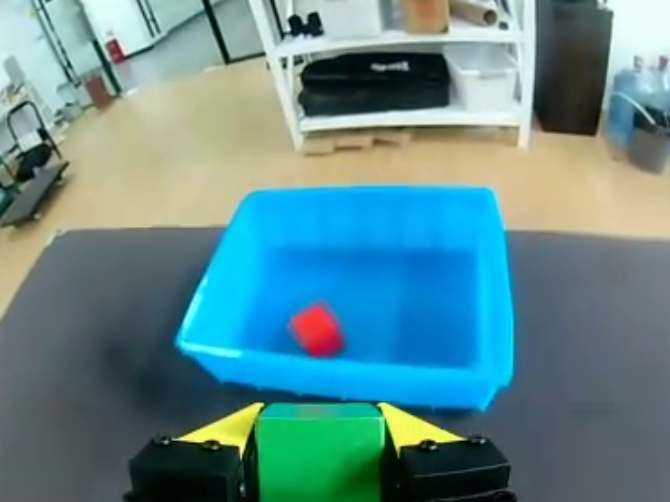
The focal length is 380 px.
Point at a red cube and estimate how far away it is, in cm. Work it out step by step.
Pixel: (316, 331)
Opposite edges: (299, 344), (338, 321)
Size in the image = sqrt((338 - 299)^2 + (344 - 321)^2) = 45 px
Real size: about 3.4 cm
Distance from the camera = focal length * real size / size in the image = 380 * 3.4 / 45 = 28.7 cm
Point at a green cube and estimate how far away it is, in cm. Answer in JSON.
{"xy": [320, 466], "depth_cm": 8.5}
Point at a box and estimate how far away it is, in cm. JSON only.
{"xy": [452, 372], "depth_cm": 20.8}
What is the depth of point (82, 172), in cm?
238.7
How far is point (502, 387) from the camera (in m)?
0.260
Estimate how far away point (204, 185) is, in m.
1.845
